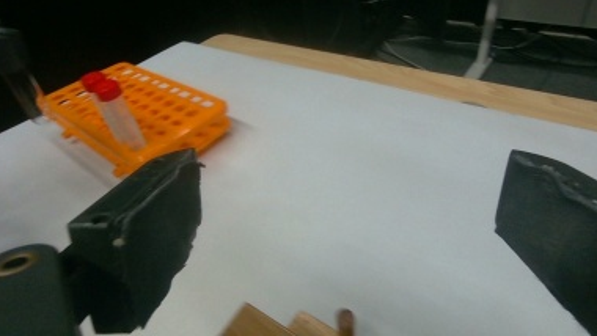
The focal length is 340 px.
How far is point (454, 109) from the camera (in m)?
0.412
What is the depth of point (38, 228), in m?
0.334
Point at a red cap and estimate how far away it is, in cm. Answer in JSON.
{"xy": [107, 88], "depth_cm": 28.9}
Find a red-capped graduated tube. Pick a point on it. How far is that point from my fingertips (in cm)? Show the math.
Where the fingertips would meet: pixel (340, 167), depth: about 11.2 cm
Red-capped graduated tube: pixel (118, 118), depth: about 30.8 cm
Ahead = object depth - fingertip depth = 30.8 - 11.2 = 19.6 cm
Right of the fingertips: about -18.5 cm
Down from the fingertips: about -3.2 cm
Total distance = sqrt(ahead^2 + right^2 + down^2) = sqrt(19.6^2 + (-18.5)^2 + (-3.2)^2) = 27.1 cm
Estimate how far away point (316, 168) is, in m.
0.359
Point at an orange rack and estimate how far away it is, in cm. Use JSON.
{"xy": [178, 113], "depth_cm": 38.2}
